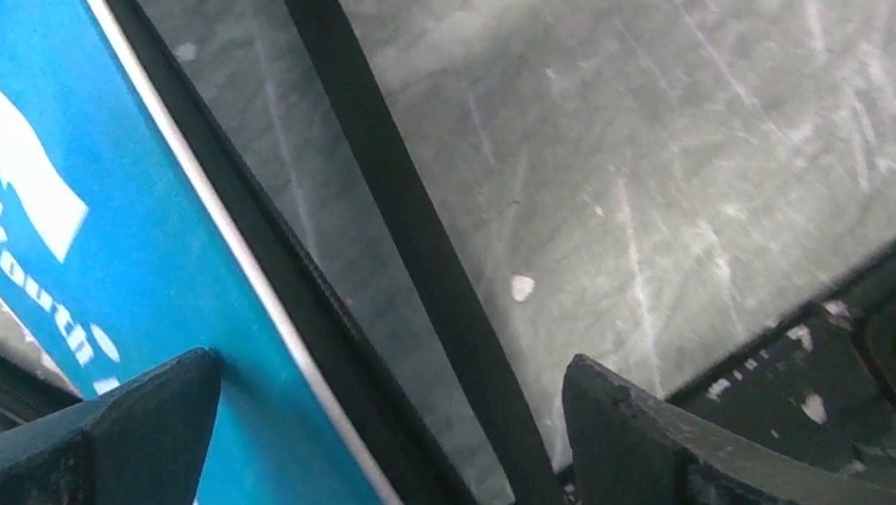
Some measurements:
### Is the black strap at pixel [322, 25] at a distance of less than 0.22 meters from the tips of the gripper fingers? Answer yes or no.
Yes.

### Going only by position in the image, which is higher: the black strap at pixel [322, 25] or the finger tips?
The black strap at pixel [322, 25].

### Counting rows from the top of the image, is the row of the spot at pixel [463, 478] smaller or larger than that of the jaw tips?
Larger.

